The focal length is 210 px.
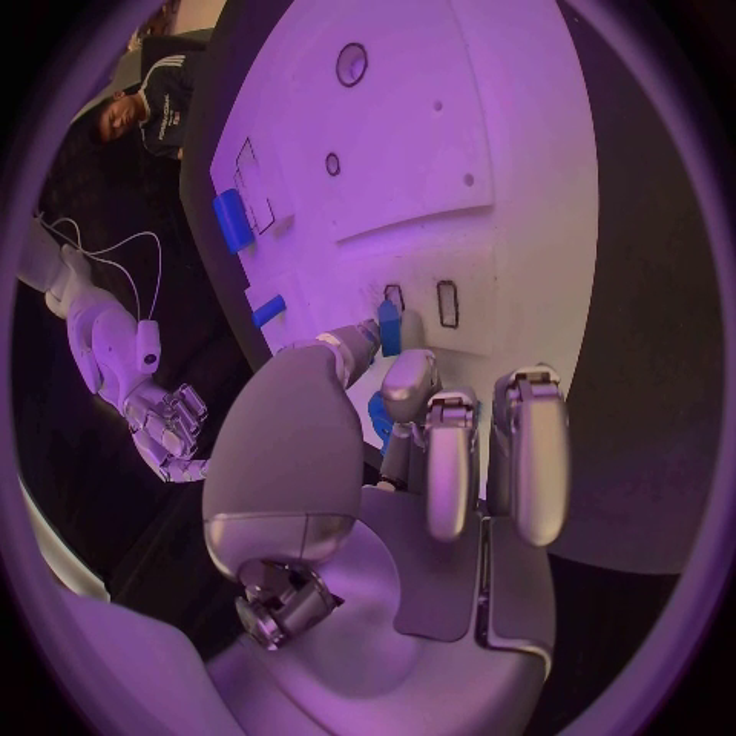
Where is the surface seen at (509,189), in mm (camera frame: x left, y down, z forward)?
(-63, -66, 70)

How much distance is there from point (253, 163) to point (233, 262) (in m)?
0.248

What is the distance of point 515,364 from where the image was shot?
0.112 metres

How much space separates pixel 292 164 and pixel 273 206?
32 mm

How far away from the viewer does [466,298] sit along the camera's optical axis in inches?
4.22

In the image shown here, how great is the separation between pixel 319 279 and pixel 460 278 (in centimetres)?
13.0

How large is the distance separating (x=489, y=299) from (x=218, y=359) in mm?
1117

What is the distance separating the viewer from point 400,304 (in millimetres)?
134

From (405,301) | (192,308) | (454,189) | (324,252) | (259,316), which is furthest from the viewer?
(192,308)

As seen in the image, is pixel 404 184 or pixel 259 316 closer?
pixel 404 184

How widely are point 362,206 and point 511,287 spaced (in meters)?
0.094

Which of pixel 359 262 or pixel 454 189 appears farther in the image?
pixel 359 262

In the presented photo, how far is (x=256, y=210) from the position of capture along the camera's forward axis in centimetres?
16.0

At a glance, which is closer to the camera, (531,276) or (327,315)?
(531,276)

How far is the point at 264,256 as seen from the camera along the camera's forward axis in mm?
226

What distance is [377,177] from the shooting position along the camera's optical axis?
9.8cm

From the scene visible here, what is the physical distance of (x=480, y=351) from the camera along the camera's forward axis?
4.63 inches

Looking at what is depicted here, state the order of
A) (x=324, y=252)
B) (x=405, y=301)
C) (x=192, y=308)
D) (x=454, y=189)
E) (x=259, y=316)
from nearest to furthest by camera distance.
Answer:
(x=454, y=189) < (x=405, y=301) < (x=324, y=252) < (x=259, y=316) < (x=192, y=308)

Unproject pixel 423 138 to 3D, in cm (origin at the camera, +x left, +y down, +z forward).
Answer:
(-2.5, -8.8, 7.5)

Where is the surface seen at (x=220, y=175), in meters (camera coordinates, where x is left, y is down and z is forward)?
(0.212, -0.215, 0.194)

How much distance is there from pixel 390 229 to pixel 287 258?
5.15 inches

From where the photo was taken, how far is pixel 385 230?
123 millimetres

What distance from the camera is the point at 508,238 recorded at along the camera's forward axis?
0.270 feet
